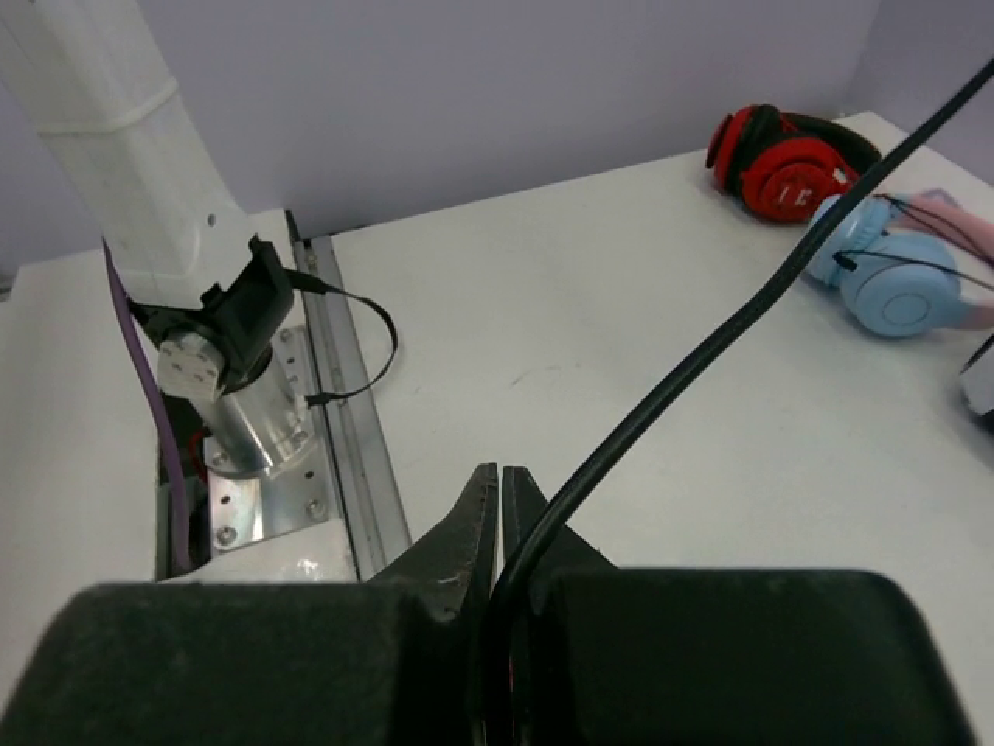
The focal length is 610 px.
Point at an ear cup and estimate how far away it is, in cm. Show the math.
Position in the image: (898, 299)
Endpoints: (887, 236), (912, 334)
Size in the image = sqrt((912 - 887)^2 + (334 - 236)^2) = 101 px
Physical size: about 8.2 cm
Depth = focal length * physical size / size in the image = 610 * 8.2 / 101 = 49.5 cm
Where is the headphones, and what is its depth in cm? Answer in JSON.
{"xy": [778, 162], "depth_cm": 57.4}
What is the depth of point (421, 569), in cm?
8.3
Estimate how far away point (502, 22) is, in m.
0.594
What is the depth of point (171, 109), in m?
0.281
